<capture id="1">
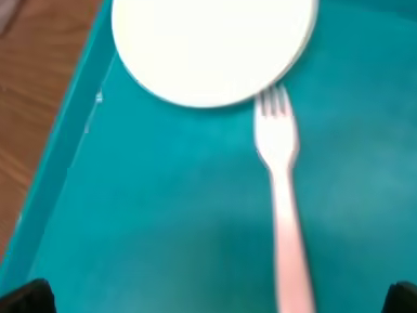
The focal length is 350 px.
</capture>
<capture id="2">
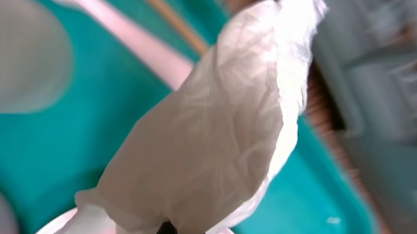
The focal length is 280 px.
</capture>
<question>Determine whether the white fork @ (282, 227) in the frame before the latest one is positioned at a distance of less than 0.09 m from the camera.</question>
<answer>nope</answer>
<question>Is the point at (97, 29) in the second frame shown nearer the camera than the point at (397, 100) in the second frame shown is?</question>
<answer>nope</answer>
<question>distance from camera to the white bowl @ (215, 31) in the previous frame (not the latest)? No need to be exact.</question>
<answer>0.20 m</answer>
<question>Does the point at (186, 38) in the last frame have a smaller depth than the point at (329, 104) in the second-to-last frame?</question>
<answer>yep</answer>
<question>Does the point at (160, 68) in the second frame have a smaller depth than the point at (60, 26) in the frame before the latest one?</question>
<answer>yep</answer>
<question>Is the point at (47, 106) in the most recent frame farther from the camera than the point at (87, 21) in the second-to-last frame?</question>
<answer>nope</answer>
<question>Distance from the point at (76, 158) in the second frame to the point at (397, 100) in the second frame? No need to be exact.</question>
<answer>0.20 m</answer>
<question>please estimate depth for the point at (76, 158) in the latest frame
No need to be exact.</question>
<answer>0.19 m</answer>
